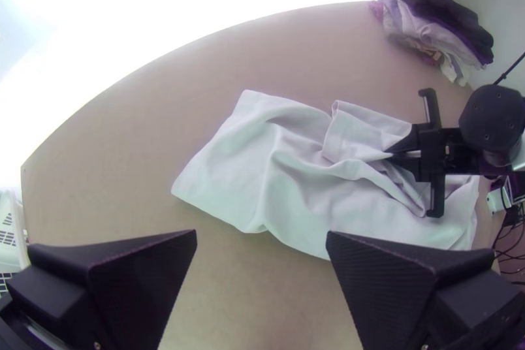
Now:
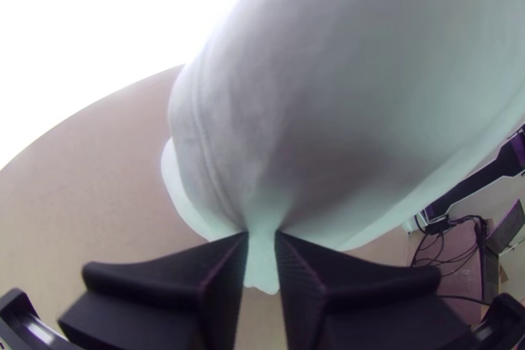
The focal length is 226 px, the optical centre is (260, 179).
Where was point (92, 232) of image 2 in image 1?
[169, 171]
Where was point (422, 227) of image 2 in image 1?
[507, 208]
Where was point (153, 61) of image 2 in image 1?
[237, 13]
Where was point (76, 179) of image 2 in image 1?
[154, 119]
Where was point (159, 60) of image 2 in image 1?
[242, 12]
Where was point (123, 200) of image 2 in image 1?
[208, 139]
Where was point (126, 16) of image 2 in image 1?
out of view
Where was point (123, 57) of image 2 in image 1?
[203, 10]
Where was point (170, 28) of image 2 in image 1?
out of view
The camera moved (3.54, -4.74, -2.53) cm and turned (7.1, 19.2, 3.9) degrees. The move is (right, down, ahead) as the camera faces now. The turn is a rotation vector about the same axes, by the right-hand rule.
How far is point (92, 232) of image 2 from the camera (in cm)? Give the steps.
In image 1: (169, 171)
Lens distortion: too large to triangulate
Depth by eye ~ 27.7 cm
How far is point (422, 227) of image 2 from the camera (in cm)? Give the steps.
In image 1: (507, 208)
Lens distortion: too large to triangulate
Depth by eye ~ 46.4 cm
